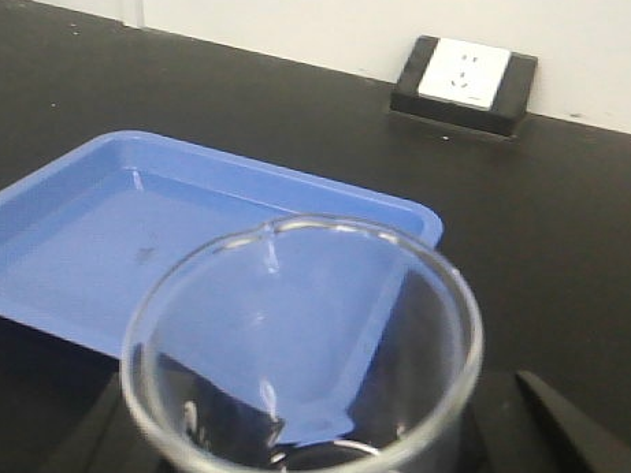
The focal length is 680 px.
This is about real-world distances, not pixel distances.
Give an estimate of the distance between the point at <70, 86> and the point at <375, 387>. That's roughly 0.762 metres.
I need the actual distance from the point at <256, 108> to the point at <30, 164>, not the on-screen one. Estimated: 0.256 metres.
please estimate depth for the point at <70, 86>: Looks like 0.803 metres.
